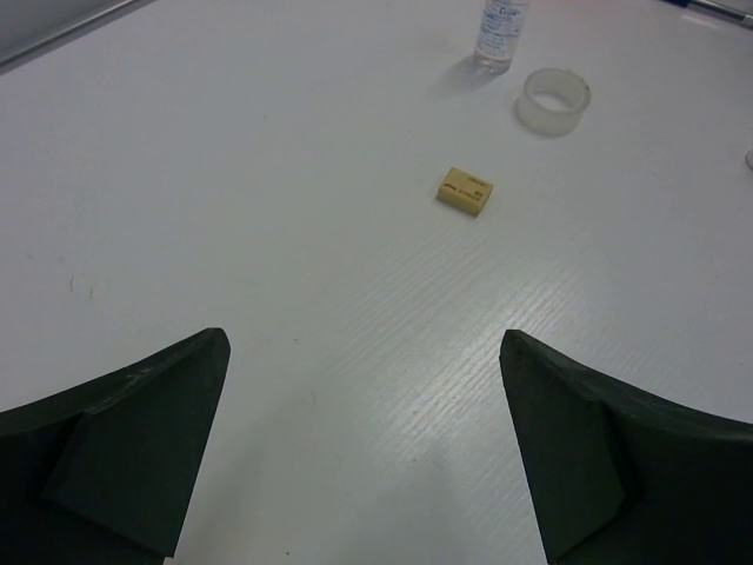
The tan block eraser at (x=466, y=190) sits 31.0 centimetres from the camera.
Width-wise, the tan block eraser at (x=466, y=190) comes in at 3.2 centimetres.
